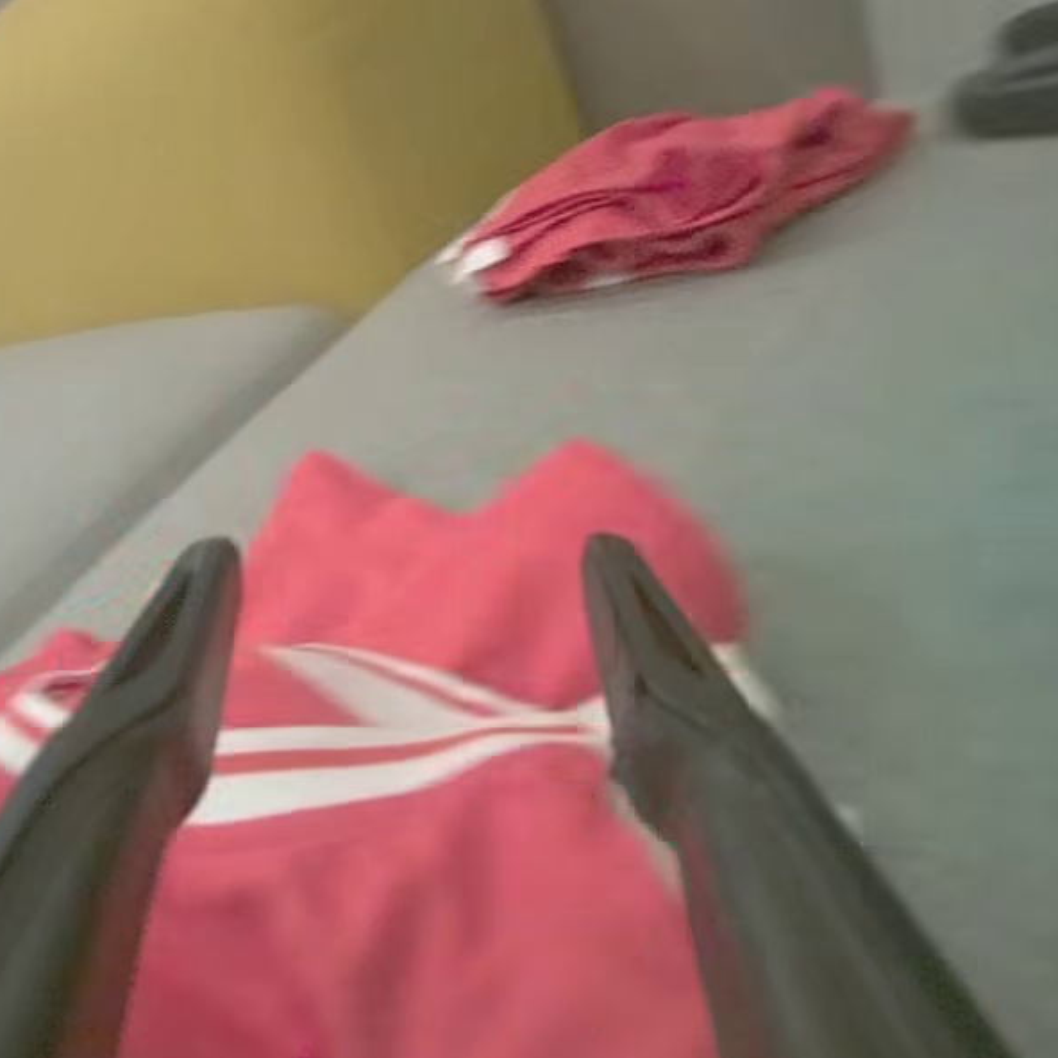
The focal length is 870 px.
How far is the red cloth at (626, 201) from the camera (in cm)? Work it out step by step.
True size ≈ 17.6 cm
Endpoints: (478, 224), (886, 162)
Apparent size = √((886 - 478)² + (224 - 162)²) = 413 px
Distance from the camera = focal length · true size / apparent size = 870 · 17.6 / 413 = 37.1 cm
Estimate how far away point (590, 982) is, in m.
0.130
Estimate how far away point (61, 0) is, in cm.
79.2
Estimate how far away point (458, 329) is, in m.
0.423
